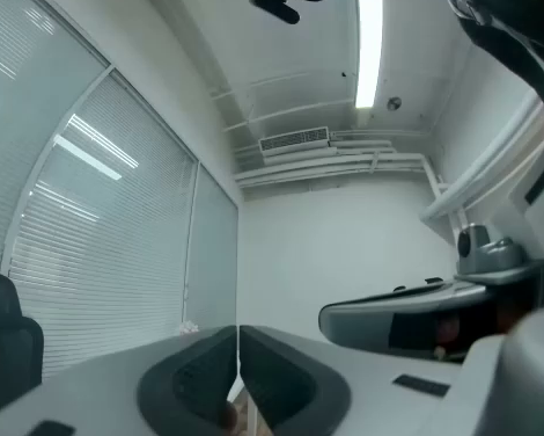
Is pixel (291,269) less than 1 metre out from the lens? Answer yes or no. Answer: no
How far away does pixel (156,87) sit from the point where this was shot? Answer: about 1.03 metres
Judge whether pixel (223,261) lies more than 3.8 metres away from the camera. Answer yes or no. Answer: no
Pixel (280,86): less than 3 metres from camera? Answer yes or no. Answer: yes
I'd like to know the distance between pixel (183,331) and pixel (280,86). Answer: about 2.70 metres
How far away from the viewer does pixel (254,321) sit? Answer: about 1.88 metres
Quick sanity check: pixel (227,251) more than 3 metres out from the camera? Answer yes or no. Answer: no
